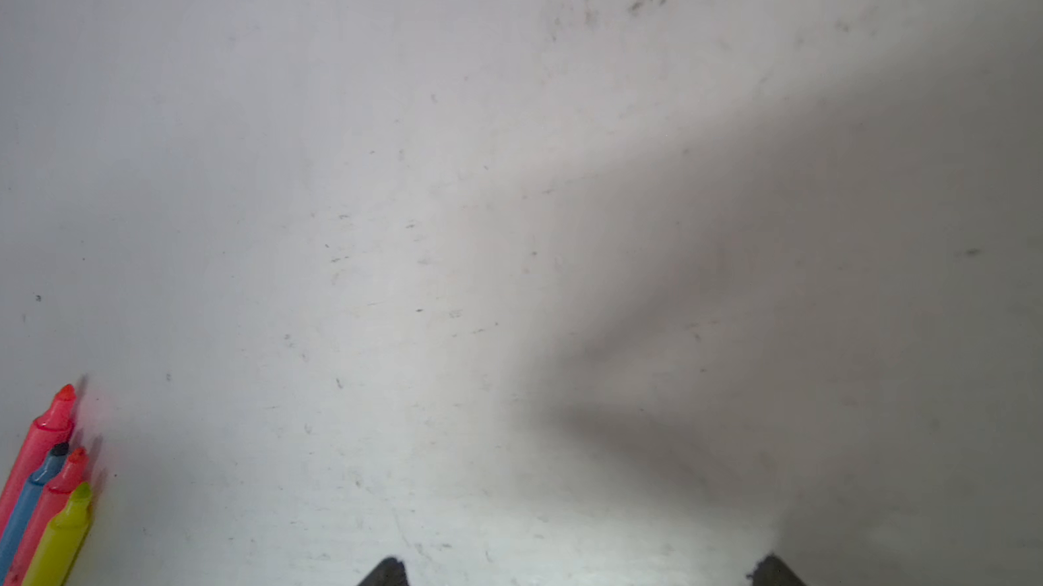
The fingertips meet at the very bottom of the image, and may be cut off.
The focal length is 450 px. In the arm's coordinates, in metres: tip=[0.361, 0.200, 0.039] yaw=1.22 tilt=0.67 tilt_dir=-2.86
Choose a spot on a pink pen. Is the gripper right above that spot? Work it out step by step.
Pink pen: at (63, 484)
Where the gripper would land: (621, 531)
Gap right in the image ~ -0.306 m
Gap up in the image ~ -0.019 m (as if seen from straight overhead; perspective puts the point's pixel above the landing spot)
Image right, in the arm's axes = (cos(yaw), sin(yaw)) = (cos(1.22), sin(1.22)) = (0.344, 0.939)
Image up, in the arm's axes = (-sin(yaw), cos(yaw)) = (-0.939, 0.344)
Move = gap right * image right + gap up * image up = -0.306 * (0.344, 0.939) + (-0.019) * (-0.939, 0.344) = (-0.087, -0.294) m
Target = tip + move = (0.361, 0.200) + (-0.087, -0.294) = (0.274, -0.094) m
Distance to move = sqrt((-0.087)**2 + (-0.294)**2) = 0.307 m
Lined up (within 0.02 m)? 0.307 >= 0.02, so no
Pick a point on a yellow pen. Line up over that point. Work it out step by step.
Yellow pen: at (71, 523)
Where the gripper would land: (621, 531)
Gap right in the image ~ -0.301 m
Gap up in the image ~ -0.038 m
Image right, in the arm's axes = (cos(yaw), sin(yaw)) = (cos(1.22), sin(1.22)) = (0.344, 0.939)
Image up, in the arm's axes = (-sin(yaw), cos(yaw)) = (-0.939, 0.344)
Move = gap right * image right + gap up * image up = -0.301 * (0.344, 0.939) + (-0.038) * (-0.939, 0.344) = (-0.068, -0.296) m
Target = tip + move = (0.361, 0.200) + (-0.068, -0.296) = (0.293, -0.096) m
Distance to move = sqrt((-0.068)**2 + (-0.296)**2) = 0.304 m
Lined up to begin with (within 0.02 m)? 0.304 >= 0.02, so no
